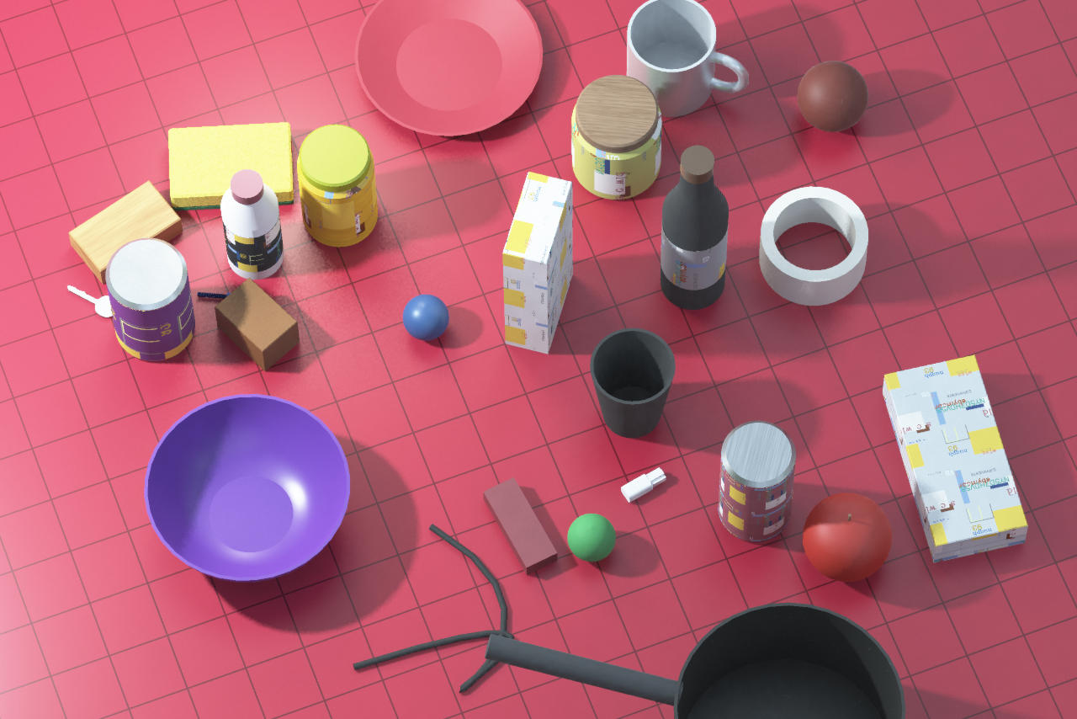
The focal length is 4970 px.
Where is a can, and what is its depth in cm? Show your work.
Location: (756, 481)
Endpoints: (719, 478), (793, 484)
Size in pixels = √((793 - 719)² + (484 - 478)²) = 74 px
Actual size ≈ 6.5 cm
Distance = focal length × actual size / size in pixels = 4970 × 6.5 / 74 = 436.6 cm
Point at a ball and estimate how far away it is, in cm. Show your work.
Location: (426, 317)
Endpoints: (415, 338), (436, 296)
Size in pixels = √((436 - 415)² + (338 - 296)²) = 47 px
Actual size ≈ 4.2 cm
Distance = focal length × actual size / size in pixels = 4970 × 4.2 / 47 = 444.1 cm
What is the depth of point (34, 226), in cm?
463.2
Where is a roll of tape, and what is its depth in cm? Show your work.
Location: (817, 211)
Endpoints: (809, 305), (817, 186)
Size in pixels = √((817 - 809)² + (305 - 186)²) = 119 px
Actual size ≈ 11.0 cm
Distance = focal length × actual size / size in pixels = 4970 × 11.0 / 119 = 459.4 cm
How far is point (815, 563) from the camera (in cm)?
442.7
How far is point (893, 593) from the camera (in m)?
4.456
